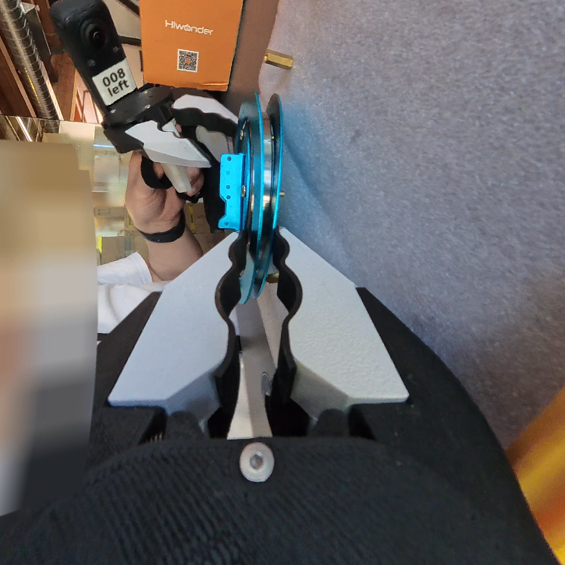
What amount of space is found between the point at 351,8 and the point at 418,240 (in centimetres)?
9.9

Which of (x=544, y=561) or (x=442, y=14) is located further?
(x=442, y=14)

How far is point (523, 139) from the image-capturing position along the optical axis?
0.214 feet

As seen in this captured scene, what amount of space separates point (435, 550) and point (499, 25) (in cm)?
10.2

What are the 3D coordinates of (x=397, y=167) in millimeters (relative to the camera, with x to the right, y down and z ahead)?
(38, -39, 98)

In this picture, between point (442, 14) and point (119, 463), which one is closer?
point (119, 463)

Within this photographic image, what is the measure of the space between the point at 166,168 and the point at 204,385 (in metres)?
0.237

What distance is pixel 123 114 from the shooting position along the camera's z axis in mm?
255

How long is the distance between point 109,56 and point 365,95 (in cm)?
26.4

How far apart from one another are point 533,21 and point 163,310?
0.111m

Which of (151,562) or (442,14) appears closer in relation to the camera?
(151,562)

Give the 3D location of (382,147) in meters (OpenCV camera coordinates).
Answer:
(0.035, -0.048, 0.103)

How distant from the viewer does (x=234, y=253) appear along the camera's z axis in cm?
11.3

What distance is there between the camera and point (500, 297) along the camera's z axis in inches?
2.91

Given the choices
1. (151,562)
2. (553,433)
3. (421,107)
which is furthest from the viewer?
(421,107)

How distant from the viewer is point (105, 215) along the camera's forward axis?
2.484m

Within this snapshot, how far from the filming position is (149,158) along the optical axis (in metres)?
0.235

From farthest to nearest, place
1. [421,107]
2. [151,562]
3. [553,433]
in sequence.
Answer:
[421,107] → [553,433] → [151,562]

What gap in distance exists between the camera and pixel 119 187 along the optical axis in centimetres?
261.9

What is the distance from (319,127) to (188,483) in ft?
0.476

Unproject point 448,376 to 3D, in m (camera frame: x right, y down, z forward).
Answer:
(0.038, 0.021, 0.074)

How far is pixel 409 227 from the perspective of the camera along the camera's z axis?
9.6cm

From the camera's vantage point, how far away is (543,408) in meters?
0.069
